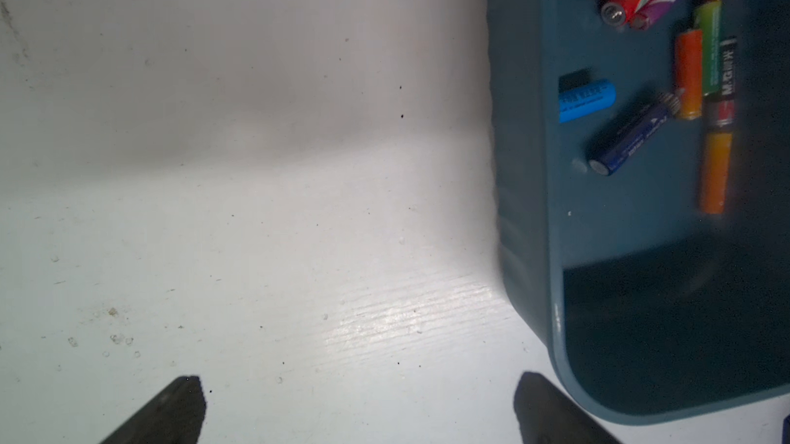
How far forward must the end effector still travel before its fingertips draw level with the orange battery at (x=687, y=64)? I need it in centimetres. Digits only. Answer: 12.1
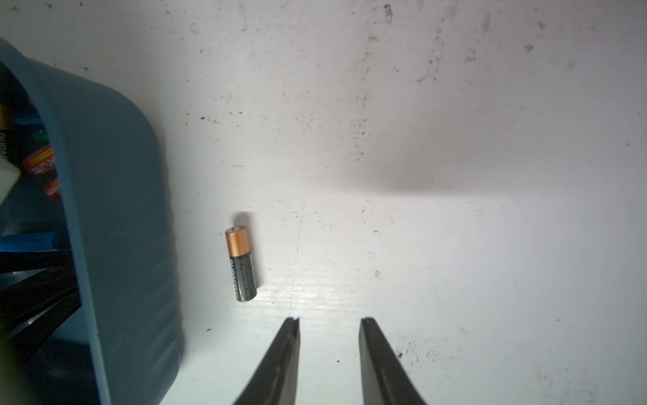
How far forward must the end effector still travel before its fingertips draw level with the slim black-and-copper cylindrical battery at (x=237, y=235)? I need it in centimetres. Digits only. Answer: 6.0
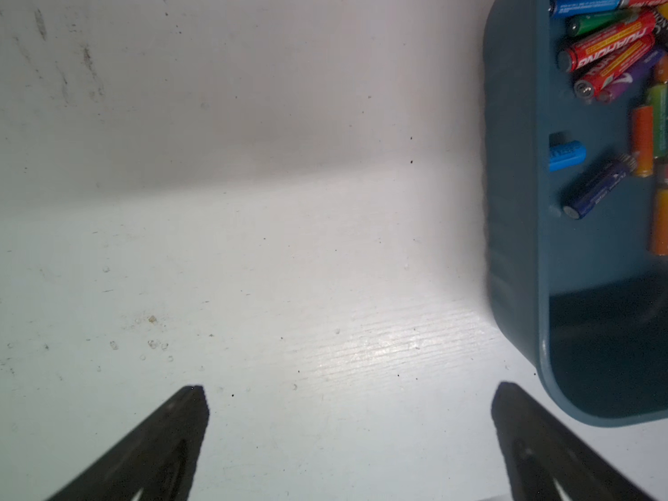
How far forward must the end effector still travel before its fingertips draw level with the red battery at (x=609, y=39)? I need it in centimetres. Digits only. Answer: 13.8
